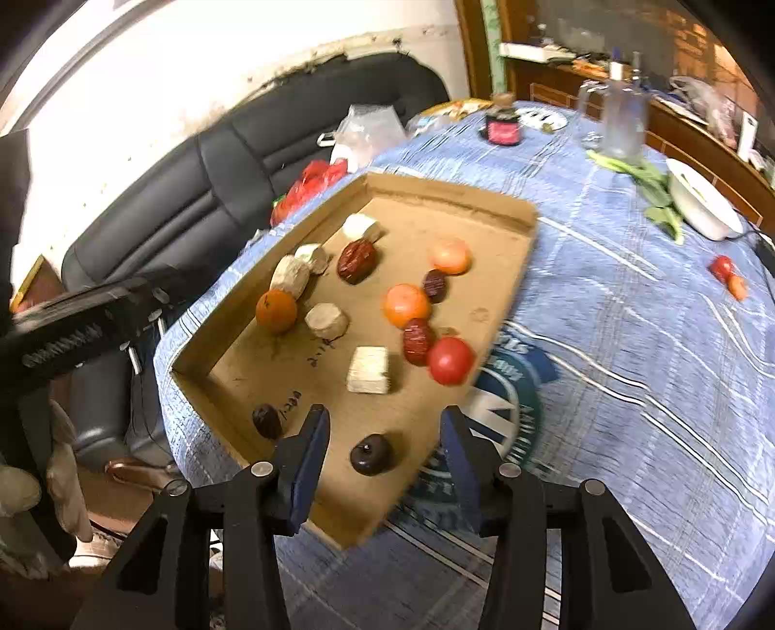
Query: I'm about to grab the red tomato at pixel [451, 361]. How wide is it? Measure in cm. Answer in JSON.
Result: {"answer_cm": 2.9}
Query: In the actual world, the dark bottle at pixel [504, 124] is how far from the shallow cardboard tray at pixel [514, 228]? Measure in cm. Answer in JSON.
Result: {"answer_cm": 23.4}
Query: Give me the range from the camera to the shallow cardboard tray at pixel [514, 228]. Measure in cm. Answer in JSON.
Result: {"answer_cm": 25.8}
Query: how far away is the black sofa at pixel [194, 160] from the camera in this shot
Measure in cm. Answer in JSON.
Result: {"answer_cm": 74.5}
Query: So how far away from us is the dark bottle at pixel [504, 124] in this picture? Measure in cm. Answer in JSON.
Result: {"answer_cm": 33.9}
